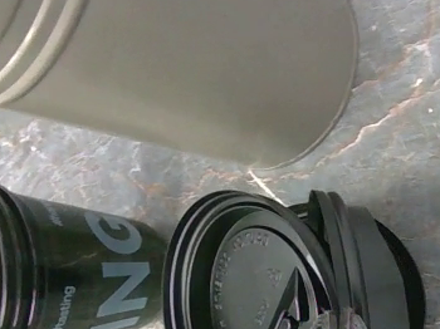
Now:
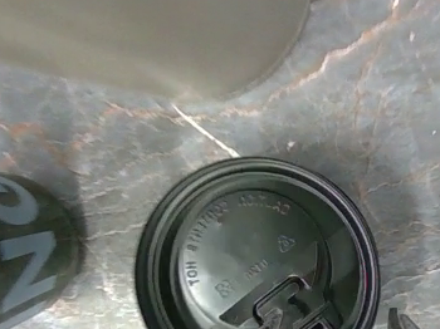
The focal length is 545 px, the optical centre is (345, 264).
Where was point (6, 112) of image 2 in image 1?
[144, 176]
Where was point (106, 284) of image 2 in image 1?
hidden
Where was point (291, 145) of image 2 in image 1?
hidden
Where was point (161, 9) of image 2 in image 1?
[184, 90]
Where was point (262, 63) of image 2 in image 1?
[306, 135]
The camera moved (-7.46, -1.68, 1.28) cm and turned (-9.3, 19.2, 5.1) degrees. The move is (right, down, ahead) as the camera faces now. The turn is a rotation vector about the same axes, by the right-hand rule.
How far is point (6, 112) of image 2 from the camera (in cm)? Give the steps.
In image 1: (144, 176)
Lens distortion: small
Without the rotation = (144, 176) rotated by (9.3, -19.2, -5.1) degrees = (-134, 83)
Parallax in x = -134 − 6 = -140 px
Pixels from centre = -134 − 345 = -479 px
Depth = (focal length × move right − pixels from centre × move ahead) ÷ parallax = (545 × (-7.46) − (-479) × 1.28) ÷ (-140) = (-4065.7 − (-613.12)) ÷ (-140) = -3452.58 ÷ (-140) = 24.7 cm
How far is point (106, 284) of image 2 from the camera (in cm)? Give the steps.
In image 1: hidden, so can't triangulate
Depth by eye ≈ 25.6 cm
